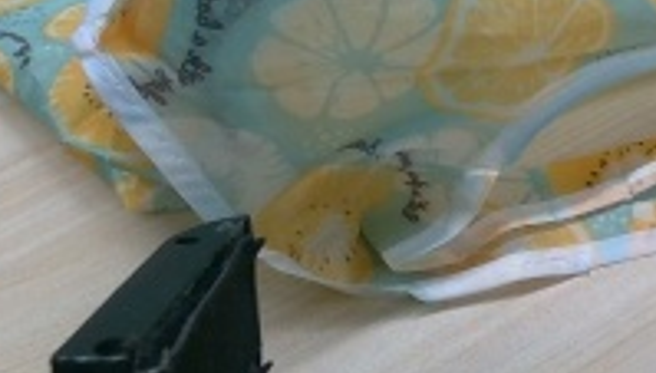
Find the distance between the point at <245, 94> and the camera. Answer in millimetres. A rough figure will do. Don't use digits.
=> one hundred thirty-nine millimetres
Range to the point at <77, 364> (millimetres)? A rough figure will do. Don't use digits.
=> sixty-nine millimetres
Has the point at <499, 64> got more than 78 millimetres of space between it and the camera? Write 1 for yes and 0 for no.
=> 1
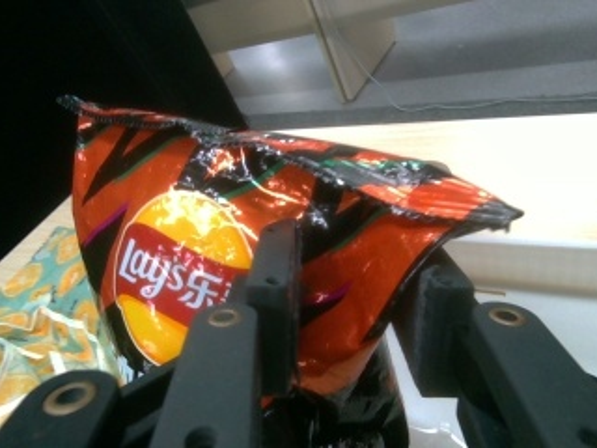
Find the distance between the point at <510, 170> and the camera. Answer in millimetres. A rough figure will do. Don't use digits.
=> three hundred seventeen millimetres
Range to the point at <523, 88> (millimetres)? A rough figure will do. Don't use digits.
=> one thousand three hundred ninety-nine millimetres
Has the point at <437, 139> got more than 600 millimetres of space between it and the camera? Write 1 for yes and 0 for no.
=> 0
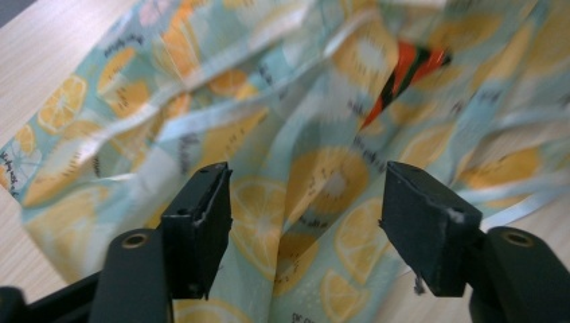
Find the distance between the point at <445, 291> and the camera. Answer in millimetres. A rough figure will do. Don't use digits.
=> seventy-one millimetres
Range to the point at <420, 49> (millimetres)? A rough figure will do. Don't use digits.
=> one hundred seventy-six millimetres
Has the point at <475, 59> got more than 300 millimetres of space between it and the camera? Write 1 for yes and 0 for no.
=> 0
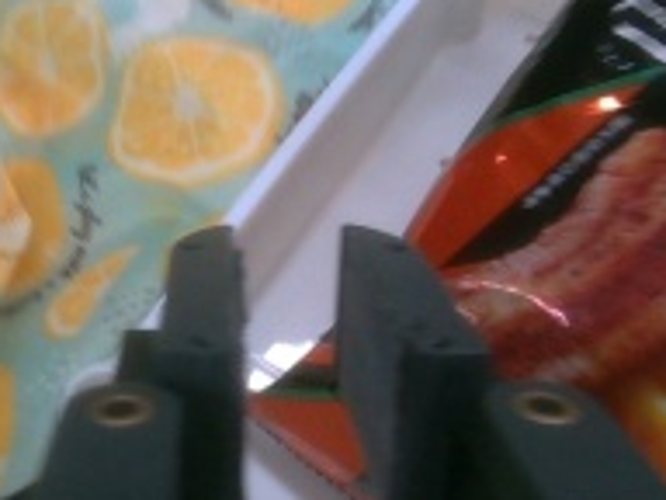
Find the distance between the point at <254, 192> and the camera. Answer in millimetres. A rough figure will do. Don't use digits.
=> one hundred seventy-three millimetres
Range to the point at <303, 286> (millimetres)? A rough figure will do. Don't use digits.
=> two hundred two millimetres
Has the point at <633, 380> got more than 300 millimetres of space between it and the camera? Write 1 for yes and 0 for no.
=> 0
